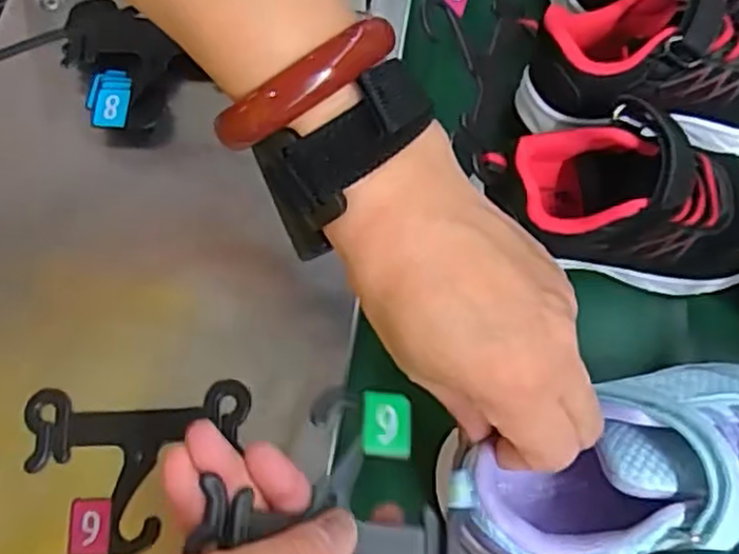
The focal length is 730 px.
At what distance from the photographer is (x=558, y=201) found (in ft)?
1.232

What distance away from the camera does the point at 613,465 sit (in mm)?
293

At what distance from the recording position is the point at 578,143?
35.1 centimetres

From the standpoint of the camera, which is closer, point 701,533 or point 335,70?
point 335,70

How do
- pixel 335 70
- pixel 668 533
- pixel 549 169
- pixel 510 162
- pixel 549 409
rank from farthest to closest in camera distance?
pixel 549 169
pixel 510 162
pixel 668 533
pixel 549 409
pixel 335 70

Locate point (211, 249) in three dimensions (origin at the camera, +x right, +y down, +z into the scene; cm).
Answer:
(-10.6, -1.9, 47.8)

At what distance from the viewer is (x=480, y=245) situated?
251 millimetres

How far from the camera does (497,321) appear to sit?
0.798ft

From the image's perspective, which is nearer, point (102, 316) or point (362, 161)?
point (362, 161)

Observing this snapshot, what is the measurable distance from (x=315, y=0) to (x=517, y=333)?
12.6 centimetres

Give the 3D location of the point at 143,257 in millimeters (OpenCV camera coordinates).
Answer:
(-149, -13, 471)

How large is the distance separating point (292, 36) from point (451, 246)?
0.284ft

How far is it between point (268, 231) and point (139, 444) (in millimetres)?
181

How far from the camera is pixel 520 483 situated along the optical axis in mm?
333

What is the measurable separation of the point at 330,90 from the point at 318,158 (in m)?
0.023

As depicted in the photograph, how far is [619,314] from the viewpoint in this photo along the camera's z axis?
0.389 metres

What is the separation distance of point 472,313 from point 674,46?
0.605ft

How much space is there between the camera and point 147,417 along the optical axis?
341 millimetres

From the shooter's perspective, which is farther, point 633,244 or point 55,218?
point 55,218

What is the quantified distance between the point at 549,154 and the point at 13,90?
0.302 metres

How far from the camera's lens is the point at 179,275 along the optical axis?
18.82 inches

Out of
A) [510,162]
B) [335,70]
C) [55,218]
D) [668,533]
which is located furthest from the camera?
[55,218]

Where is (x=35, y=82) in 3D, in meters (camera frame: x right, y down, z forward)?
(-0.195, -0.113, 0.405)
